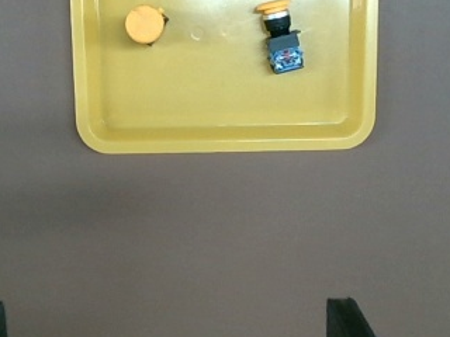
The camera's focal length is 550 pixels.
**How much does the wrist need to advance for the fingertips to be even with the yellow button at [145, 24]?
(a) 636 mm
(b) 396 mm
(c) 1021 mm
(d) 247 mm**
(b) 396 mm

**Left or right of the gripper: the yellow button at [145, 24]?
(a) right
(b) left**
(b) left

